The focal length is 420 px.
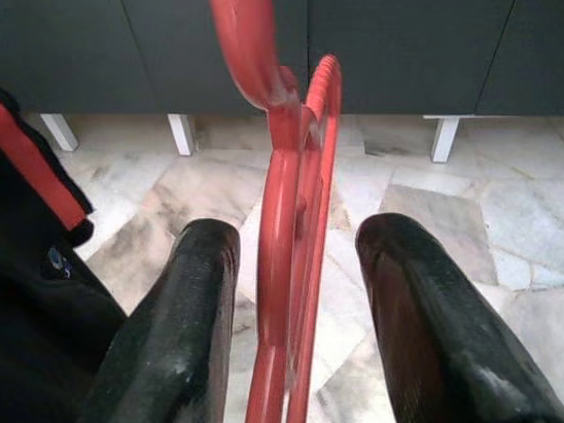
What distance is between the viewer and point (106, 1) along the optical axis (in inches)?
32.84

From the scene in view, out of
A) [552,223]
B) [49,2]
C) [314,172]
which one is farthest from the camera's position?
[552,223]

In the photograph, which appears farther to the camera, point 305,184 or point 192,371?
point 305,184

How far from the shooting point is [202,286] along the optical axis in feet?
0.26

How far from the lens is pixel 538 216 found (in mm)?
1024

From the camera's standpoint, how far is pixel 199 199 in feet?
3.74

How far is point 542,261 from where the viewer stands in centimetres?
94.6

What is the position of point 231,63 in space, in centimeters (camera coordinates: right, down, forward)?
(-1.0, -2.8, 7.9)

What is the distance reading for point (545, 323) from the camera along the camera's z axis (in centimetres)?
85.6

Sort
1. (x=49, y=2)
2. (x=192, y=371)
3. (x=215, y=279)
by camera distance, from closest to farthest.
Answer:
(x=192, y=371), (x=215, y=279), (x=49, y=2)

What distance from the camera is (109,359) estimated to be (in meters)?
0.06

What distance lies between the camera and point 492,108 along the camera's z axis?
0.93 m

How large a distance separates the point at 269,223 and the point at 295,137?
21 millimetres

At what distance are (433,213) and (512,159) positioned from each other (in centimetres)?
30.5

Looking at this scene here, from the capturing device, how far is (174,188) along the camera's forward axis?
1174mm

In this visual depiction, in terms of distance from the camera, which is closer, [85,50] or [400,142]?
[85,50]

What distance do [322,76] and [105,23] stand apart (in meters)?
0.85

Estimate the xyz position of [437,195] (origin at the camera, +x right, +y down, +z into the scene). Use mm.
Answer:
(402, -42, 1087)

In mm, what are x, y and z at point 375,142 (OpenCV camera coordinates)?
(271, -200, 1226)

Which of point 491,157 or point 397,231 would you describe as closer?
point 397,231

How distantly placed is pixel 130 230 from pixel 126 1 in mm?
545

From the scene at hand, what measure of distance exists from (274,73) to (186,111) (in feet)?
3.21

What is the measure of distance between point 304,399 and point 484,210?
3.382 feet
